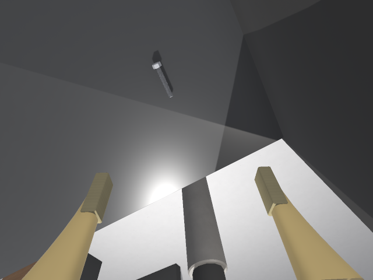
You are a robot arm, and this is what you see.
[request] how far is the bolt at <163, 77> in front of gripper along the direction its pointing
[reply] 164 millimetres along the approach axis.
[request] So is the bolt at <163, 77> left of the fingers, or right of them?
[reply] Going by the photo, left.
